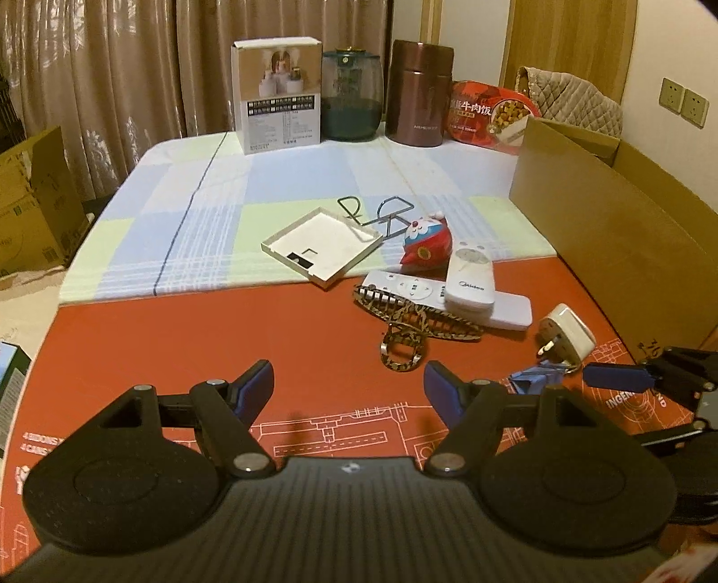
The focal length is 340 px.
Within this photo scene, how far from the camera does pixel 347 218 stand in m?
0.35

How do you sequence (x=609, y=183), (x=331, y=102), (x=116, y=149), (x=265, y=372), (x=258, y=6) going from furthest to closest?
1. (x=116, y=149)
2. (x=258, y=6)
3. (x=331, y=102)
4. (x=609, y=183)
5. (x=265, y=372)

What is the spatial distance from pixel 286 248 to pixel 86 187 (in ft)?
5.27

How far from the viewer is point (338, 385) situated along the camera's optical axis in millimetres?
222

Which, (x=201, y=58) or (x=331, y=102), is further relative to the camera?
(x=201, y=58)

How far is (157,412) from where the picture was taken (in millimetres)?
75

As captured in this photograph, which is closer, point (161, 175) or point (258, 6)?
point (161, 175)

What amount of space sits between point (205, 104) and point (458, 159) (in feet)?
3.70

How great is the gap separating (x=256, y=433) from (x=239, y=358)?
63 millimetres

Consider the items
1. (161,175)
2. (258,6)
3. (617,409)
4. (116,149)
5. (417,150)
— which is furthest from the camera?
(116,149)

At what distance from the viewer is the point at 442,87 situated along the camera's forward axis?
19.48 inches

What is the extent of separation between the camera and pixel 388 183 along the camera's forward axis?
0.44 m

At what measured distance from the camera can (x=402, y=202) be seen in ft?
1.33

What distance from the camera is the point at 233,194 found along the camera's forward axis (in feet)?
1.33

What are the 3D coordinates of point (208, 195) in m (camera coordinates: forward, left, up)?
(0.404, 0.186, 0.119)

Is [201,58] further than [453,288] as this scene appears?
Yes

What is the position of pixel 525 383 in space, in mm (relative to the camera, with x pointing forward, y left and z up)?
(210, -126, -70)

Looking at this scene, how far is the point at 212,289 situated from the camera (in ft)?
0.93

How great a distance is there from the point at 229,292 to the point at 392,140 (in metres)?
0.44

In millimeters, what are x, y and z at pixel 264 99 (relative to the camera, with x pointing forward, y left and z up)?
(449, 131, 287)

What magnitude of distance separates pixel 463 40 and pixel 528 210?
63.8cm

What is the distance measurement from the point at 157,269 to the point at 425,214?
0.998 feet

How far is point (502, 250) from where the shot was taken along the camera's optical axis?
0.34 m
